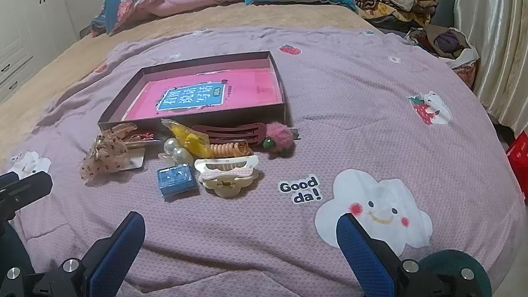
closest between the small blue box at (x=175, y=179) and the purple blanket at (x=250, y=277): The purple blanket
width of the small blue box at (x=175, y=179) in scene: 1.8 inches
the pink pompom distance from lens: 11.6 inches
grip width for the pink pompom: 1.4 inches
